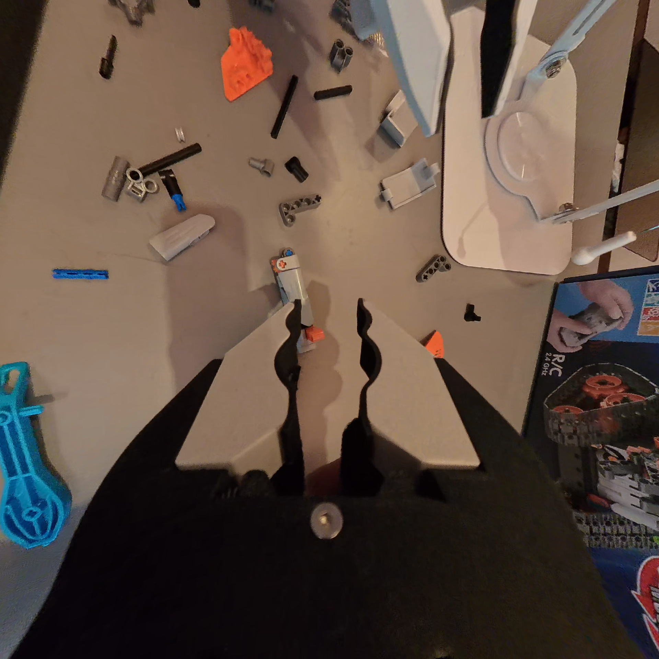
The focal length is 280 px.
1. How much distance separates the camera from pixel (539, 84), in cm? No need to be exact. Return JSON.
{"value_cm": 27}
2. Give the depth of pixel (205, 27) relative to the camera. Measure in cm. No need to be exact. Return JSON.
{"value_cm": 18}
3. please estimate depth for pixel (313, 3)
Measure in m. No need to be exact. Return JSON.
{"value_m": 0.20}
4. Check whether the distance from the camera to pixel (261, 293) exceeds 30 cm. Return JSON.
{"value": false}
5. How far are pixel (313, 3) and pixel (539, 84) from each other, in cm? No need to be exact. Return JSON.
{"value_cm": 22}
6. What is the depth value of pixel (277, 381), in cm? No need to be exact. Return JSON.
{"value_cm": 8}
